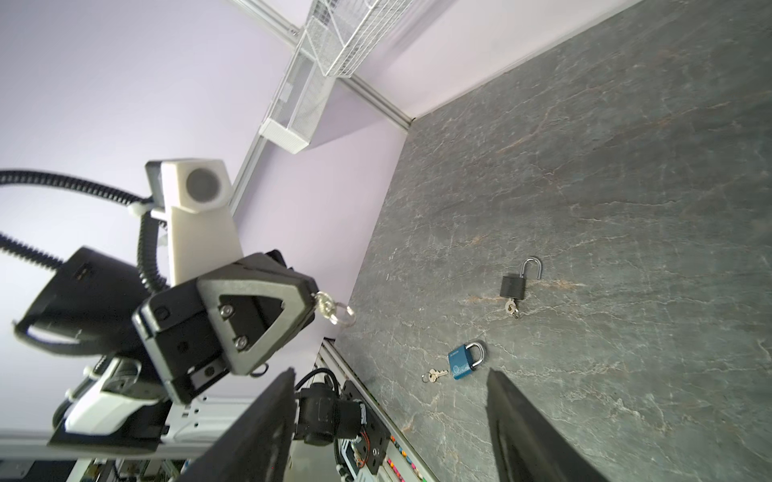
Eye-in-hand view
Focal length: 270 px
lateral correction for the black padlock near (513, 285): Right
forward reach from the fingertips to the black padlock near (513, 285): 25.1 cm
